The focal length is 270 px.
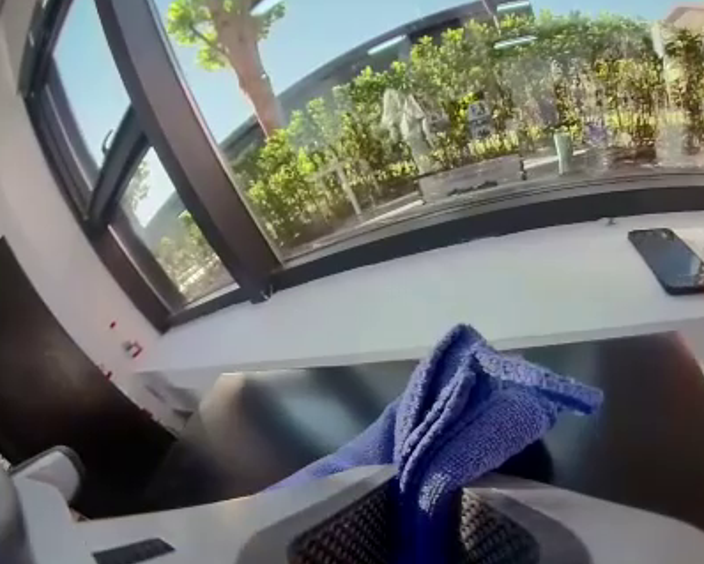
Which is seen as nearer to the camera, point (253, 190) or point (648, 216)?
point (648, 216)

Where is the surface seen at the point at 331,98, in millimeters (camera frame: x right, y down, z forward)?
(-60, -405, 568)

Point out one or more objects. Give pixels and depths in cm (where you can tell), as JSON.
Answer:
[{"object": "blue cloth", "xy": [457, 411], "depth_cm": 8.0}, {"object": "phone", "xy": [674, 262]}]

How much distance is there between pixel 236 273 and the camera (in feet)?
2.608

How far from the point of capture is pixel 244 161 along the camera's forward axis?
74.2 centimetres

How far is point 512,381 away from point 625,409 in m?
0.070

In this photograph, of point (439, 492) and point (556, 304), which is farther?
point (556, 304)

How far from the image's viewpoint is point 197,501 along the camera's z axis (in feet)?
0.520

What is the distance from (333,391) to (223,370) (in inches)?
20.78

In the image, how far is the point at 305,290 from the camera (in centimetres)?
71.3

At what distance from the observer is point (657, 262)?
0.220 meters

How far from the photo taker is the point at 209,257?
99.5cm

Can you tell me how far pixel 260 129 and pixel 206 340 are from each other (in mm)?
613

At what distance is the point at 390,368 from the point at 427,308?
0.231 meters

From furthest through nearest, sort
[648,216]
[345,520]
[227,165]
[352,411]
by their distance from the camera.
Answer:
1. [227,165]
2. [648,216]
3. [352,411]
4. [345,520]

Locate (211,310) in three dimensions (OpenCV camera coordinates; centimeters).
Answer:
(-55.6, 9.5, 104.8)

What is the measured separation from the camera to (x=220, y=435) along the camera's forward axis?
0.693 ft

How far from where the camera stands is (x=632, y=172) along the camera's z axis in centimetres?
35.4
